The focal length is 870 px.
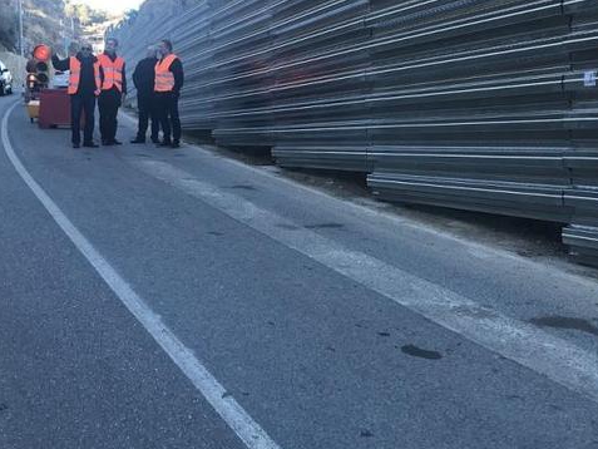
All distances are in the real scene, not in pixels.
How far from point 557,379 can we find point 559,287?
2147 mm

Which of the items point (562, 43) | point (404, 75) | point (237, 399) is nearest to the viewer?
point (237, 399)

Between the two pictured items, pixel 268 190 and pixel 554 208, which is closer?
pixel 554 208

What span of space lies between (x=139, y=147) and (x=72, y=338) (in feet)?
37.9

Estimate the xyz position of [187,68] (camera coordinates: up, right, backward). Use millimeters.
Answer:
(3787, -2705, -21010)

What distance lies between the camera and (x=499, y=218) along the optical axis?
31.4 feet

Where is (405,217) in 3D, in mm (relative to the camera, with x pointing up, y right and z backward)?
(80, 1223, -9953)

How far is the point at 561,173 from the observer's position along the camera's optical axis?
7.77m

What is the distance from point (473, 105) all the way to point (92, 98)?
9.14 meters

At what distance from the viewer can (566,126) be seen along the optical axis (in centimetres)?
766

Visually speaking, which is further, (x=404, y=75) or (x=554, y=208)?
(x=404, y=75)

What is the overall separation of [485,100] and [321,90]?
416cm

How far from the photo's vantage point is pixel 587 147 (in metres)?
7.44

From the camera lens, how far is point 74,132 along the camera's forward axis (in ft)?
51.0

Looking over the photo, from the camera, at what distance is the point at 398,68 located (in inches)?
408

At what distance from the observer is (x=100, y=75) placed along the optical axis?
15919mm

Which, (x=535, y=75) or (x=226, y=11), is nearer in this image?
(x=535, y=75)

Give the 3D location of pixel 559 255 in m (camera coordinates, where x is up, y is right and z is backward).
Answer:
(-0.28, 2.41, -8.01)

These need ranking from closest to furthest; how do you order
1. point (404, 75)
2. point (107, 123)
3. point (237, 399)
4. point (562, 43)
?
point (237, 399) < point (562, 43) < point (404, 75) < point (107, 123)

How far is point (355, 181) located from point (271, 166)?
2.34 m

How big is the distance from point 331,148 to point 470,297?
20.1 feet

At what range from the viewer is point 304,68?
13.2 metres

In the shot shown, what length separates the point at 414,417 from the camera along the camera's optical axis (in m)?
4.18
